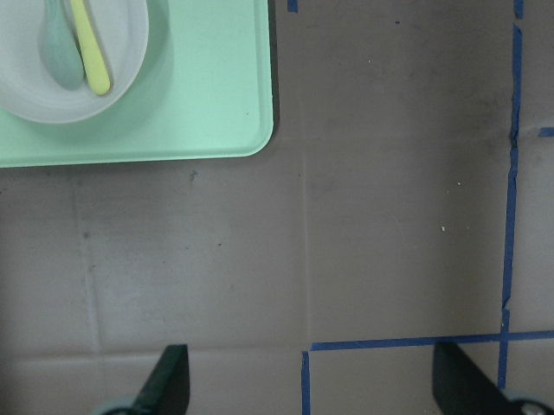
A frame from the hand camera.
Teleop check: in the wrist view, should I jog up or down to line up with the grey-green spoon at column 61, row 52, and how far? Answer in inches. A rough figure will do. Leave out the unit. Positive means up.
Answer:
8
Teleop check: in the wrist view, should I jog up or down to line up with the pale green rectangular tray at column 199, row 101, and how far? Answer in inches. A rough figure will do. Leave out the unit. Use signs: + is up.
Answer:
6
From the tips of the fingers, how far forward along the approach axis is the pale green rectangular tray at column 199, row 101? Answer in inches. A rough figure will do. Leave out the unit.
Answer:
11
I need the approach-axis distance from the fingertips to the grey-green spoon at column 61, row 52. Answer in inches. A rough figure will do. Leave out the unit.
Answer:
11
